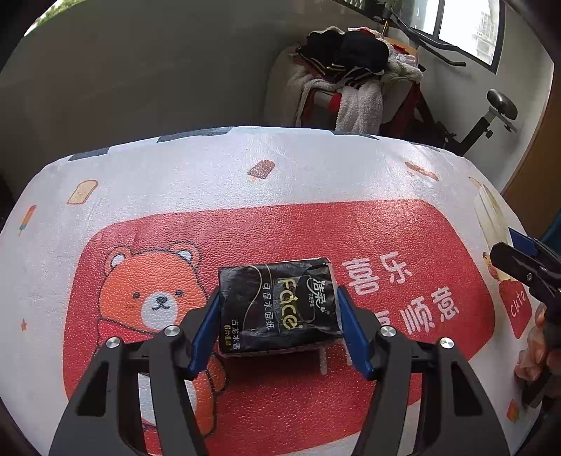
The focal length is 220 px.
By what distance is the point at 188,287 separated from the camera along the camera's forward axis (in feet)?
0.413

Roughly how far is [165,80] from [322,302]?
91.6 cm

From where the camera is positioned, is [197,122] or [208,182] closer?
[208,182]

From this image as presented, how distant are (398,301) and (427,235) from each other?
8.9 cm

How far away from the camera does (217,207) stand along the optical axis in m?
0.173

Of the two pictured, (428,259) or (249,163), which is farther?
(249,163)

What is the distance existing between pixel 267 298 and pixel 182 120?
943mm

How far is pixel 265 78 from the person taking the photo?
836 millimetres

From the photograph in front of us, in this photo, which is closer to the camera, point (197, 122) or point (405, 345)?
point (405, 345)

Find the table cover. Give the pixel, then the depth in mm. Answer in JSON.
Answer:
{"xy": [316, 168], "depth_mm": 224}

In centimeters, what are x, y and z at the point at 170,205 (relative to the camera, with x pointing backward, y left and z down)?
(-17.0, 9.4, -2.4)

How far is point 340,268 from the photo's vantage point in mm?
147

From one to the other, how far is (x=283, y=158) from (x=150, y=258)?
0.560 ft

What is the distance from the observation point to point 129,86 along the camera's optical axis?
0.510 metres

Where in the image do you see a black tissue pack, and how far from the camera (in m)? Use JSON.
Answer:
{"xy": [277, 305], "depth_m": 0.103}

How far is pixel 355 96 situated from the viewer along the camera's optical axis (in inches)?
24.59

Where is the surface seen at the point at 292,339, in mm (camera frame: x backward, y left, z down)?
(-94, -6, 51)

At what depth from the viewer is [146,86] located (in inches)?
21.86

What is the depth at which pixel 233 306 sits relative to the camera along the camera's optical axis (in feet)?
0.332

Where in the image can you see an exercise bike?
(491, 116)
